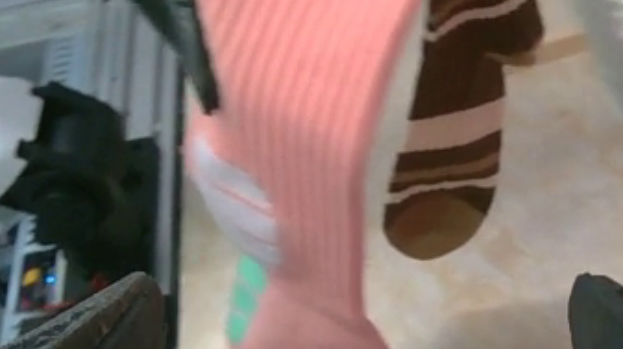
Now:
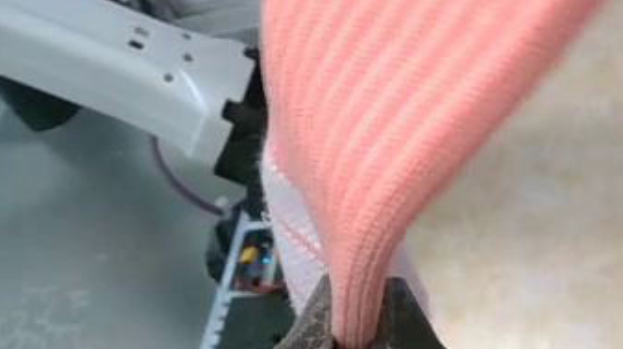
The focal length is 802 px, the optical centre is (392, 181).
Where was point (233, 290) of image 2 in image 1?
[21, 313]
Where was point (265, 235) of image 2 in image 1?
[46, 255]
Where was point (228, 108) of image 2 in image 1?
[22, 146]
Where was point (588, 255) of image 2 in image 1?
hidden
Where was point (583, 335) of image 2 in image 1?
hidden
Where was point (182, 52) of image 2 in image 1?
out of view
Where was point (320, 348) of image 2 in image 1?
on the gripper
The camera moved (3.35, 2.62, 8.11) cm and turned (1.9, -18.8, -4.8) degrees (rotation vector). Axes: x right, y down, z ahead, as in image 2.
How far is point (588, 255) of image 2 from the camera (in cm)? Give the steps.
In image 1: hidden, so can't triangulate
Estimated depth ≈ 50.5 cm
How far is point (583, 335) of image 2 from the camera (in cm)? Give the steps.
In image 1: hidden, so can't triangulate
Estimated depth ≈ 47.3 cm
